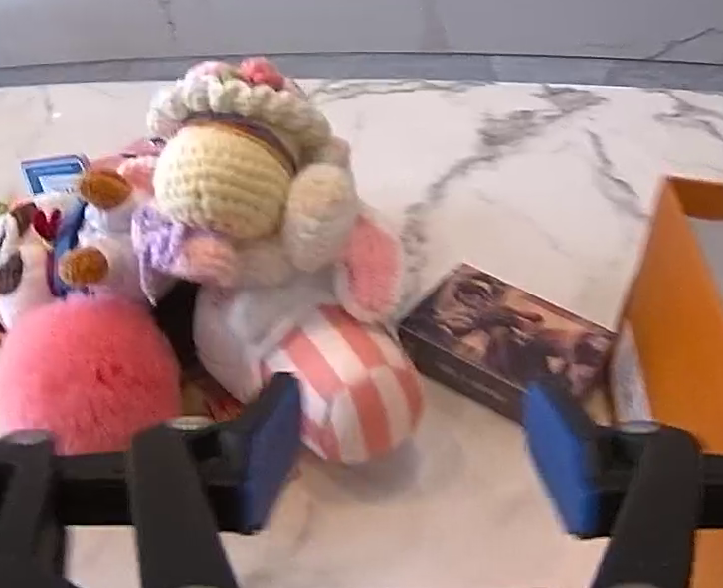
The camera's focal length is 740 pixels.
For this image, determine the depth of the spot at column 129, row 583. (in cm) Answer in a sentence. The depth of the spot at column 129, row 583 is 26.5 centimetres.
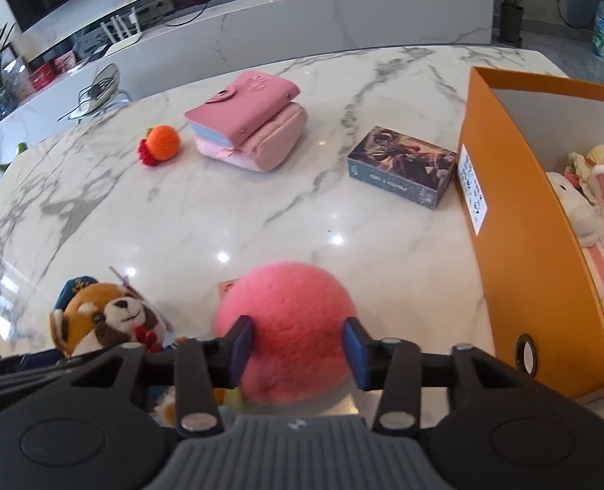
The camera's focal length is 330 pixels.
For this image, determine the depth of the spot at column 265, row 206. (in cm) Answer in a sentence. The depth of the spot at column 265, row 206 is 31.0 centimetres.
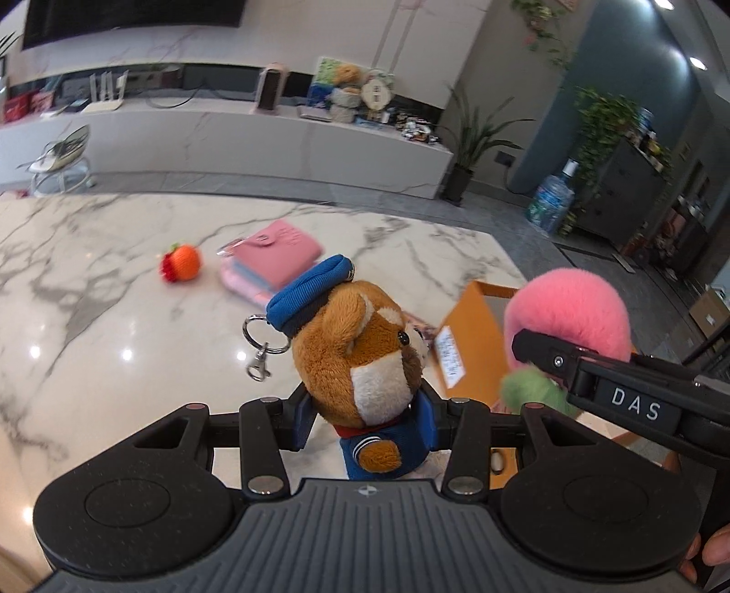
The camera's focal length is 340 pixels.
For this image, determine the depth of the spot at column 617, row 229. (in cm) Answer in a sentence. The depth of the spot at column 617, row 229 is 250.4 centimetres.
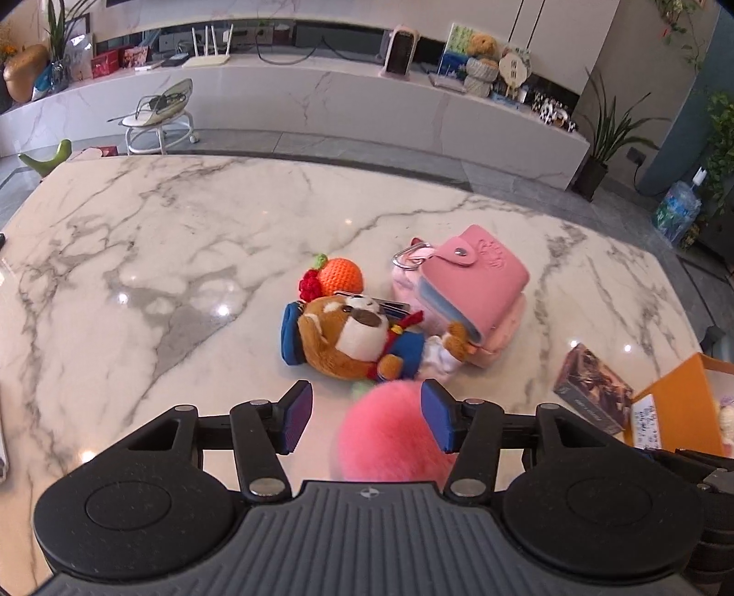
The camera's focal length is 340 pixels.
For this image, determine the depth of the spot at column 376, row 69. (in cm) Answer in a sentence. The depth of the spot at column 376, row 69 is 118.1 centimetres.
